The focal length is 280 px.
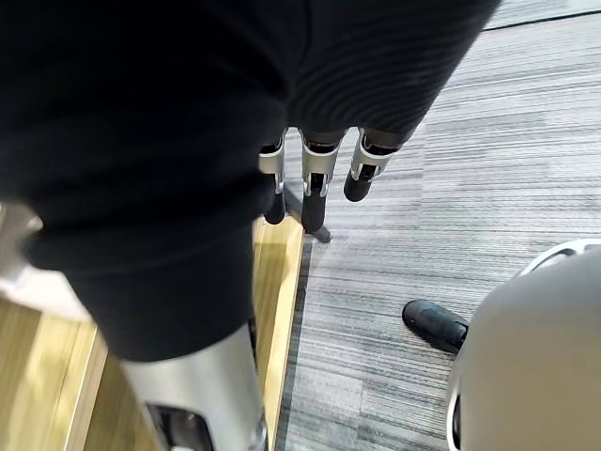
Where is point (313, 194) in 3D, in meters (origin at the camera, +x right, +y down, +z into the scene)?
(0.011, -0.023, 0.154)

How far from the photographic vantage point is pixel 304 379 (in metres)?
0.57

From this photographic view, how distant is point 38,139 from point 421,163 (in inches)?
25.43

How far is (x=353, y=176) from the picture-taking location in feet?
0.53

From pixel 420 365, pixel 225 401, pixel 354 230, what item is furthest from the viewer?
pixel 354 230

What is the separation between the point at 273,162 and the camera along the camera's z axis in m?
0.11

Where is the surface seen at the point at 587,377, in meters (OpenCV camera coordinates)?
(0.123, 0.059, 0.114)

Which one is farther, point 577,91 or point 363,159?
point 577,91

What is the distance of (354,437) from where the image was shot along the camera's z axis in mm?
507

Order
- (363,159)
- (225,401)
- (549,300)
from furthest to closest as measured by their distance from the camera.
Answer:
(549,300) > (363,159) > (225,401)

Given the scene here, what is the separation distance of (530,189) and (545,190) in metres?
0.02

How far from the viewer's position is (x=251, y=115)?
4.9cm

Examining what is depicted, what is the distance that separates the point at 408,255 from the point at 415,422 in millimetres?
289

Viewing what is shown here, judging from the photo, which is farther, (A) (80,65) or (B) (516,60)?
(B) (516,60)

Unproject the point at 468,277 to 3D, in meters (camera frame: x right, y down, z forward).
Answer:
(0.313, 0.072, 0.504)

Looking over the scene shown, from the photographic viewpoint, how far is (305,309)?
0.61m

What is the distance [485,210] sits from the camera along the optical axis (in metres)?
0.52

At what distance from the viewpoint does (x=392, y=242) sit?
56.9 centimetres

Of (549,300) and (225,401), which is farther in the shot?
(549,300)

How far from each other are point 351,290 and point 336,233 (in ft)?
0.42

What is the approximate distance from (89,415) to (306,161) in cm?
24.4

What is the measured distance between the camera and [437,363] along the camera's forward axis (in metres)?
0.49
